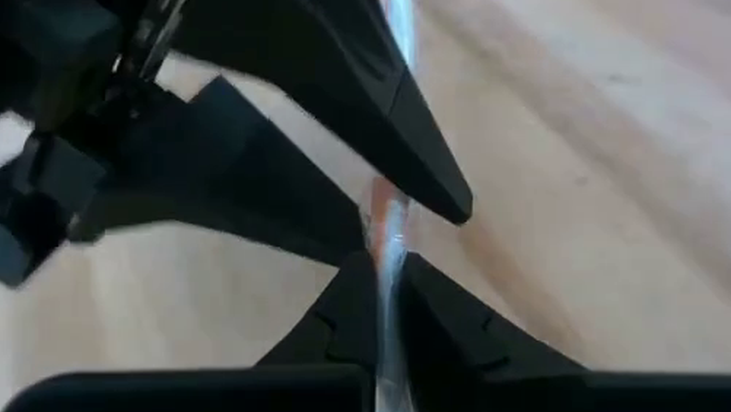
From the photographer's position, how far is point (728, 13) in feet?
0.532

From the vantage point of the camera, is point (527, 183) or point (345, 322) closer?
point (345, 322)

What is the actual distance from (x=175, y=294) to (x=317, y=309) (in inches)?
5.15

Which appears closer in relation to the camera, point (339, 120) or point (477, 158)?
point (339, 120)

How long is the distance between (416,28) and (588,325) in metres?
0.135

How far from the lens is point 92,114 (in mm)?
111

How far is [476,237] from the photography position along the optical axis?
0.521 ft

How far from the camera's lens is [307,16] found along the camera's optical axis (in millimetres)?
85

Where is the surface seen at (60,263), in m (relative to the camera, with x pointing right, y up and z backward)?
(-0.144, -0.027, -0.216)

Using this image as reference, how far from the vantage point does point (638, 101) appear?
16.0 centimetres

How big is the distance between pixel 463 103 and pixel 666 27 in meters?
0.073

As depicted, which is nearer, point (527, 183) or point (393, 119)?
point (393, 119)

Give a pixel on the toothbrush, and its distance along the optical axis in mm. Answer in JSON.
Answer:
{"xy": [384, 235], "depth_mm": 109}

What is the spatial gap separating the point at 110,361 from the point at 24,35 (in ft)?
0.482

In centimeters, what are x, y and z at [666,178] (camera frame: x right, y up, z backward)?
(9.2, 0.8, -14.8)

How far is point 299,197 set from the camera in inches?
5.27

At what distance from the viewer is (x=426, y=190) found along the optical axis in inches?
4.48

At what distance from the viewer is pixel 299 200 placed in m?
0.133
